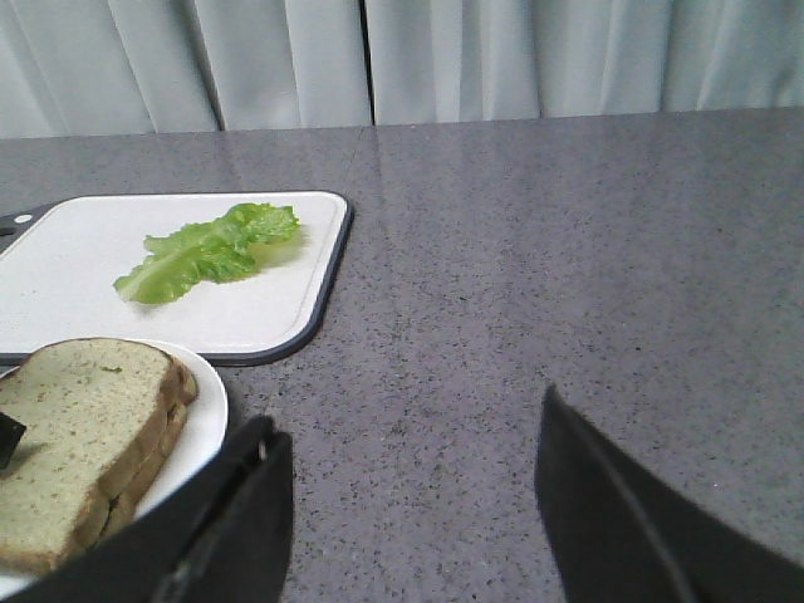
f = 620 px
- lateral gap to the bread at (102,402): 16.7 cm left
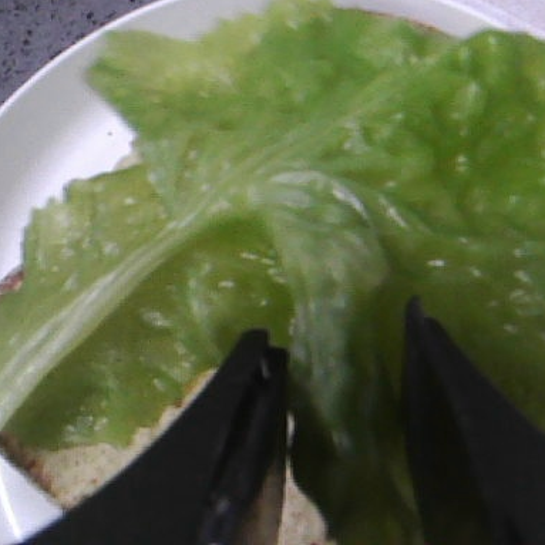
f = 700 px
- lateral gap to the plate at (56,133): 7.6 cm left
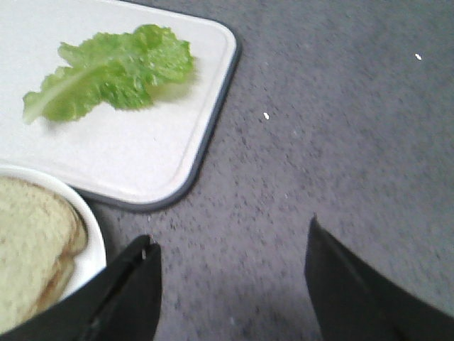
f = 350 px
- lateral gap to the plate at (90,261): 9.4 cm left
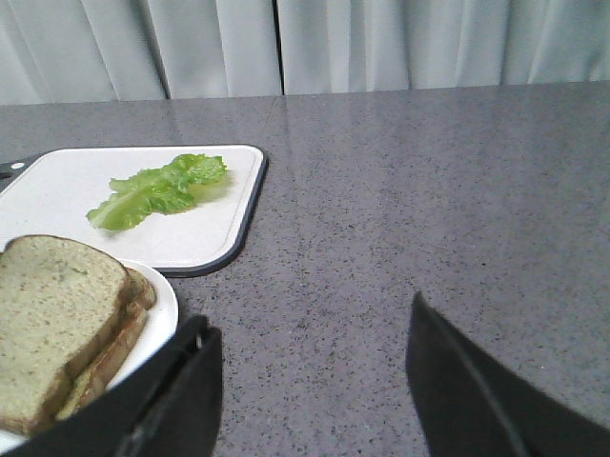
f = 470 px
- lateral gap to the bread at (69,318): 16.3 cm left
